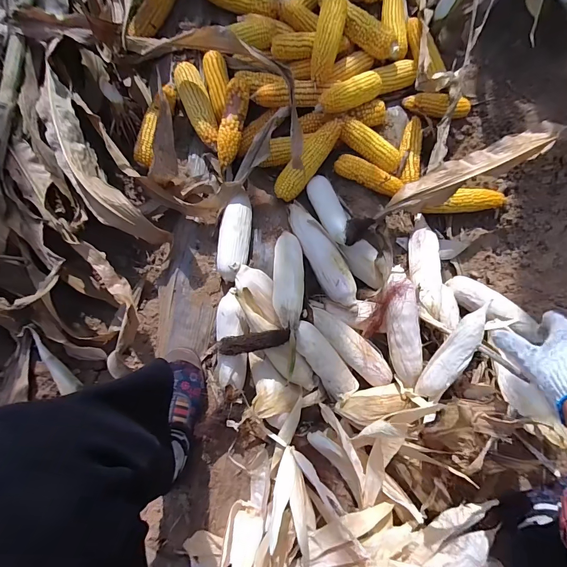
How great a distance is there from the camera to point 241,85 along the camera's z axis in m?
0.70

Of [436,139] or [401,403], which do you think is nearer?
[401,403]

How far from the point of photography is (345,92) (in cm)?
65.5

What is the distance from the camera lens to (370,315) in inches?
25.03

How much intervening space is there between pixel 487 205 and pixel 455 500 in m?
0.56

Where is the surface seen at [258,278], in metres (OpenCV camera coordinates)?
(-0.045, -0.008, 0.619)

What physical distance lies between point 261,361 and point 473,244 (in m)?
0.50

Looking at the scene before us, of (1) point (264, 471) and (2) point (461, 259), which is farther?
(2) point (461, 259)

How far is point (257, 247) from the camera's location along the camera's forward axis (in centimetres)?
70.7

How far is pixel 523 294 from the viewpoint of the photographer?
0.69 metres

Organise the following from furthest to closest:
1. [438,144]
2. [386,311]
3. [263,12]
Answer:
[263,12] → [438,144] → [386,311]

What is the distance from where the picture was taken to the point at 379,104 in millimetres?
715

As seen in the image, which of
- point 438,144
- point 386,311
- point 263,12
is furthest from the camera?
point 263,12

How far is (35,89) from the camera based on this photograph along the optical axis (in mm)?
671

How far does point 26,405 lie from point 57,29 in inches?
28.31

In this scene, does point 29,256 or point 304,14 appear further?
point 304,14

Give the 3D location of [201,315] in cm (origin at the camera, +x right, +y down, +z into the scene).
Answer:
(-16.1, 6.2, 67.9)

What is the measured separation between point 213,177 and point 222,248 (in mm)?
155

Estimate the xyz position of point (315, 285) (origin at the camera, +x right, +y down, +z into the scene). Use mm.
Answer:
(63, 3, 672)

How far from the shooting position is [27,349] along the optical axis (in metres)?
0.65

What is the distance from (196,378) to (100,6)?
742mm

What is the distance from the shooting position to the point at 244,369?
0.64 metres

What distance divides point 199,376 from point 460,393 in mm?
462
